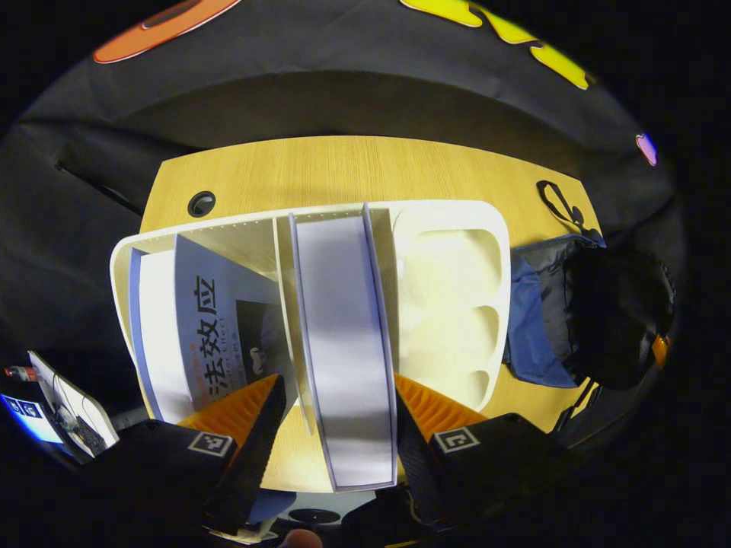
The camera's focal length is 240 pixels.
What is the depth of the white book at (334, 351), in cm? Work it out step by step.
Physical span ≈ 4.0 cm
Edges: (305, 356), (389, 344)
Apparent span = sqrt((389 - 305)^2 + (356 - 344)^2) = 85 px
Depth = focal length * physical span / apparent span = 240 * 4.0 / 85 = 11.3 cm
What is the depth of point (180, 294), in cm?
8.9
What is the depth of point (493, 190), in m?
0.36
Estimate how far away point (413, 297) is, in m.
0.16
